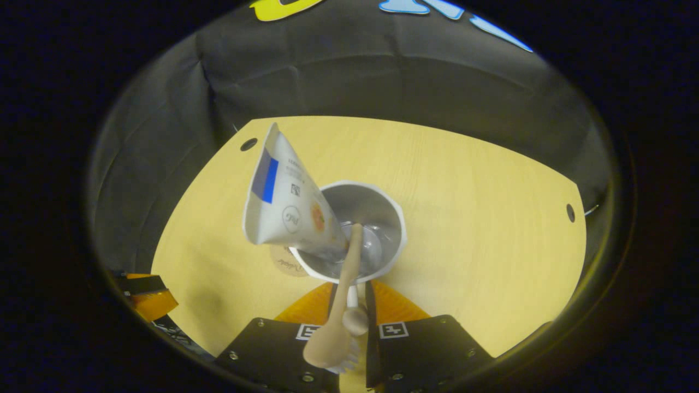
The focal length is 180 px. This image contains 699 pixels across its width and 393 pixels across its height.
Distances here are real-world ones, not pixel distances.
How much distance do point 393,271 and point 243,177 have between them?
0.351 m

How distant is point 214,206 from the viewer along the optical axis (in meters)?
0.292

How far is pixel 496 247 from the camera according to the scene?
185 mm

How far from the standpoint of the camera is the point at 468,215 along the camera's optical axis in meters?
0.223

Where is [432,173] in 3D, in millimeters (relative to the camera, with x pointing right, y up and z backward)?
(143, 53, -277)

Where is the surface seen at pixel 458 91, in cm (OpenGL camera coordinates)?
(22.9, 26.2, -24.8)

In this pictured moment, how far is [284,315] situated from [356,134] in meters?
0.391

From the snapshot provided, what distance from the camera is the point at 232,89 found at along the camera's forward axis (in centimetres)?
41.5

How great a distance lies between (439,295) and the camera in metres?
0.167

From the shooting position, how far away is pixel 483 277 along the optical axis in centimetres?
16.6

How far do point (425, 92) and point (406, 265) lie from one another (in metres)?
0.383

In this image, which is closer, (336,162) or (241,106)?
(336,162)

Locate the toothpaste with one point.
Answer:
(284,202)

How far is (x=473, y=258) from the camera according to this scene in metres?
0.185

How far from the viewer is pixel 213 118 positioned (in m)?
0.501

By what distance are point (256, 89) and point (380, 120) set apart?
0.471 metres

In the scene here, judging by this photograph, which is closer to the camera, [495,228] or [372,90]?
[495,228]

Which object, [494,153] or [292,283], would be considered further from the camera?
[494,153]
